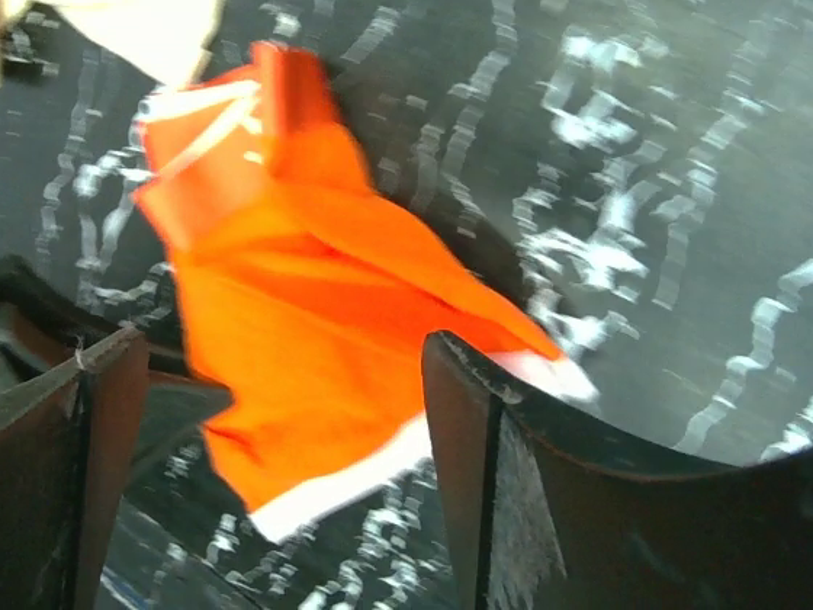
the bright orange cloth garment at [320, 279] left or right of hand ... right
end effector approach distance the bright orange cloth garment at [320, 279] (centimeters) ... 8.5
